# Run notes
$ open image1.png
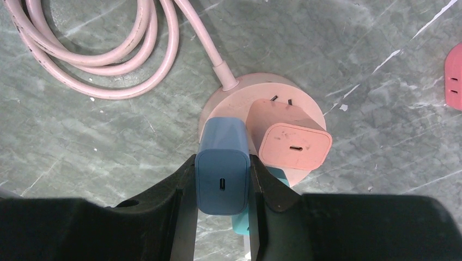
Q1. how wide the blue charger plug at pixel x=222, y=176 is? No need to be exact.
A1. About 3 centimeters.

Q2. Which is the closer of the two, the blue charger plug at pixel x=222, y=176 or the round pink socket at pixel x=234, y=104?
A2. Going with the blue charger plug.

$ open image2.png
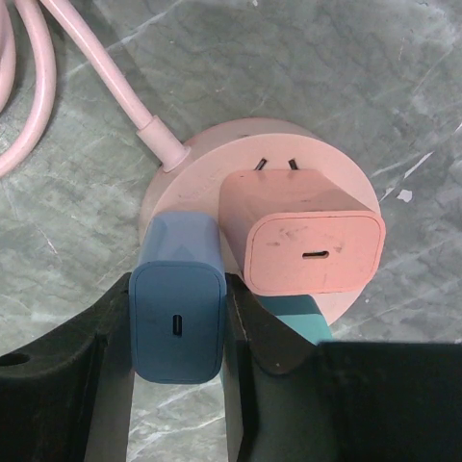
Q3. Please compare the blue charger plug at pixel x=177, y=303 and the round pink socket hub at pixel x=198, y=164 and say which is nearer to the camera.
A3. It's the blue charger plug.

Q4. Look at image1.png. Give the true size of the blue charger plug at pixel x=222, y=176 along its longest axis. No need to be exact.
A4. It comes to about 6 centimeters.

